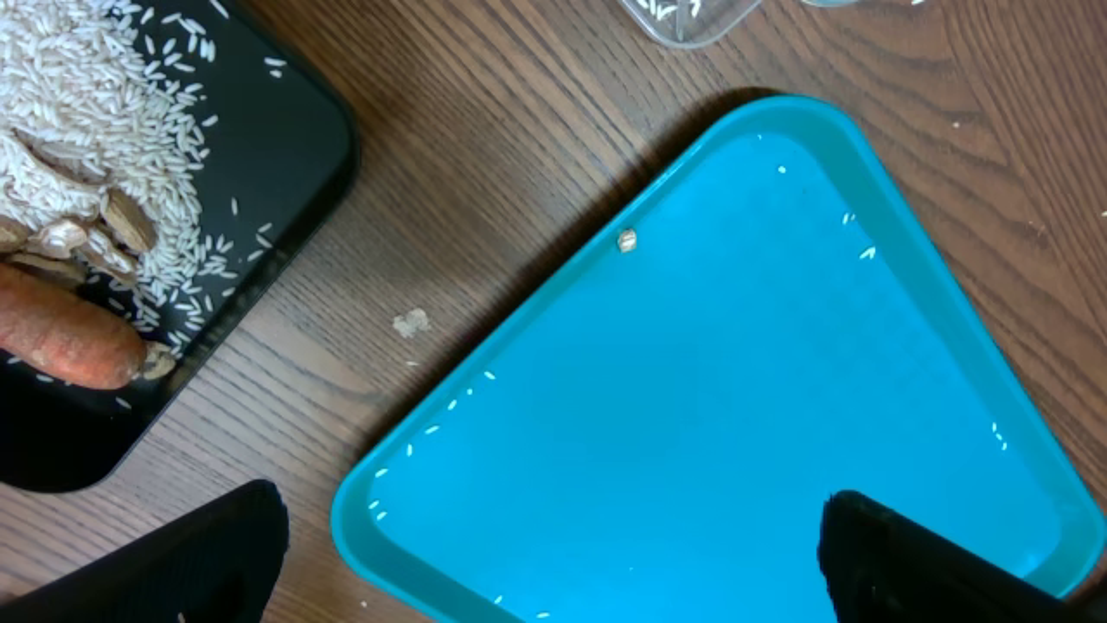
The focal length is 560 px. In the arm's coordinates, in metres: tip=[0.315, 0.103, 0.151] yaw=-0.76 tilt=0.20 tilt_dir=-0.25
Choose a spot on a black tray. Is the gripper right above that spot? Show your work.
Black tray: pixel (282, 137)
Going straight down, the gripper lands at: (490, 263)
Gap right in the image ~ -0.076 m
Gap up in the image ~ 0.051 m
Image right, in the arm's axes = (cos(yaw), sin(yaw)) = (cos(-0.76), sin(-0.76)) = (0.725, -0.689)
Image up, in the arm's axes = (-sin(yaw), cos(yaw)) = (0.689, 0.725)
Move = gap right * image right + gap up * image up = -0.076 * (0.725, -0.689) + 0.051 * (0.689, 0.725) = (-0.020, 0.089) m
Target = tip + move = (0.315, 0.103) + (-0.020, 0.089) = (0.295, 0.192) m
Length of the move = sqrt((-0.020)**2 + 0.089**2) = 0.091 m
Lined up (within 0.02 m)? 0.091 >= 0.02, so no
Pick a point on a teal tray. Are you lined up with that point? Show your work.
Teal tray: pixel (751, 366)
Going straight down, the gripper lands at: (490, 263)
Gap right in the image ~ 0.127 m
Gap up in the image ~ -0.057 m
Image right, in the arm's axes = (cos(yaw), sin(yaw)) = (cos(-0.76), sin(-0.76)) = (0.725, -0.689)
Image up, in the arm's axes = (-sin(yaw), cos(yaw)) = (0.689, 0.725)
Move = gap right * image right + gap up * image up = 0.127 * (0.725, -0.689) + (-0.057) * (0.689, 0.725) = (0.053, -0.129) m
Target = tip + move = (0.315, 0.103) + (0.053, -0.129) = (0.368, -0.026) m
Length of the move = sqrt(0.053**2 + (-0.129)**2) = 0.139 m
Lined up (within 0.02 m)? 0.139 >= 0.02, so no
